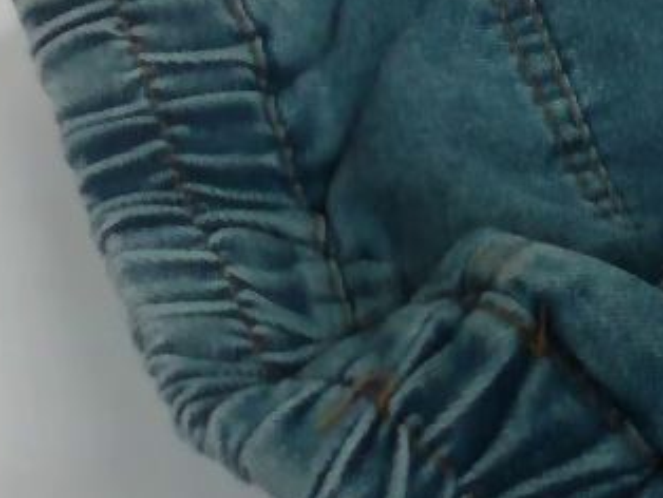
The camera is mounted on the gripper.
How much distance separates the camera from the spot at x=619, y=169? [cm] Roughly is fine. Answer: It's 26 cm away.
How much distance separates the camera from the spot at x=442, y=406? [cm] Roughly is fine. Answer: It's 22 cm away.
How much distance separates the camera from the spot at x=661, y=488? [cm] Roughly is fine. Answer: It's 21 cm away.
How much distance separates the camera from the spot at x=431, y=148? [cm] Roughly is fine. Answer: It's 26 cm away.
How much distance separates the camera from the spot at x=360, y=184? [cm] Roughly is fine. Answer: It's 26 cm away.
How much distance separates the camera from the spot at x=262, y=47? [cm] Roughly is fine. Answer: It's 28 cm away.
